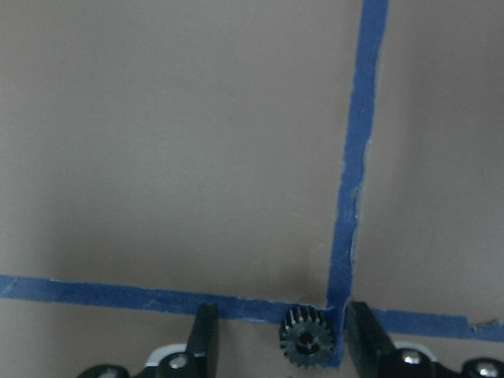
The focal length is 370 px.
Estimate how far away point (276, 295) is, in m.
0.153
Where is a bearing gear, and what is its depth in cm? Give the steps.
Pixel: (307, 336)
Edge pixels: (279, 339), (332, 333)
Size in pixels = sqrt((332 - 279)^2 + (339 - 333)^2) = 53 px
Real size ≈ 2.1 cm
Distance = focal length * real size / size in pixels = 370 * 2.1 / 53 = 14.7 cm
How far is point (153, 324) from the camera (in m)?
0.156
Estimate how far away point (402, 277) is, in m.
0.151
